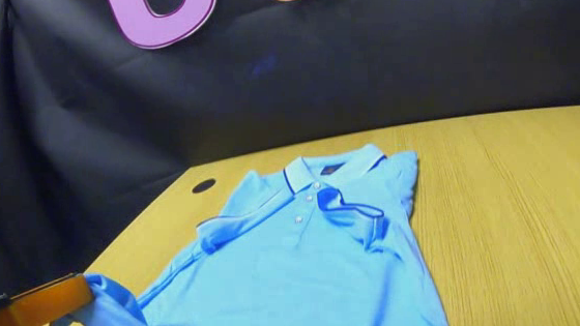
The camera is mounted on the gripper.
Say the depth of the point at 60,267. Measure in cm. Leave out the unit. 72.6
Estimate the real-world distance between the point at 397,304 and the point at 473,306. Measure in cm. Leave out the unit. 6.6
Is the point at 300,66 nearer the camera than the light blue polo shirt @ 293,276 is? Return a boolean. false
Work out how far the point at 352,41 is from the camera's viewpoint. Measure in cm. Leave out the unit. 59.1
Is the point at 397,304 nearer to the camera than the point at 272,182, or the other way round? point at 397,304
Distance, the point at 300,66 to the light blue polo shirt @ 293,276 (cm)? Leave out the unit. 47.2
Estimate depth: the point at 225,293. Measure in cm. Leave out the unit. 32.5
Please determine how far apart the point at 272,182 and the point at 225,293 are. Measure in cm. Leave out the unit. 26.1
